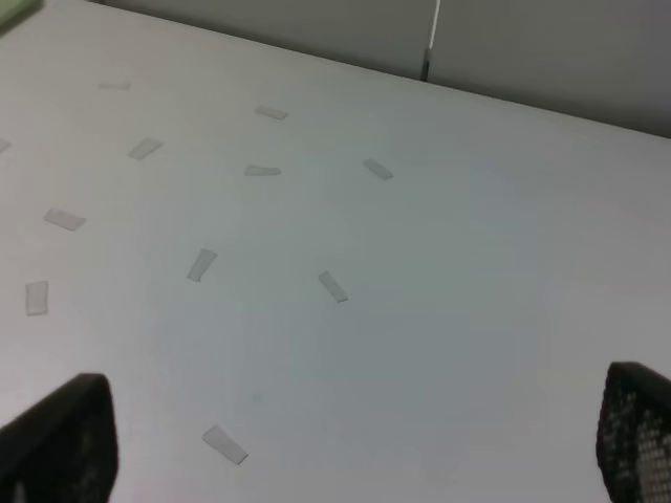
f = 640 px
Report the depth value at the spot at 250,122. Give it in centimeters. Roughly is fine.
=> 61
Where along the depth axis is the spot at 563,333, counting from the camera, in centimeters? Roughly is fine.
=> 47
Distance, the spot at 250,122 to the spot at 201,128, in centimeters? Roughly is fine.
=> 5
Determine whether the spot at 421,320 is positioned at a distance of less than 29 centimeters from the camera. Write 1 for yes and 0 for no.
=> 0
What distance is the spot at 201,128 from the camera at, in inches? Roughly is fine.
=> 24
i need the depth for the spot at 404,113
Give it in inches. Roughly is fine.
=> 25
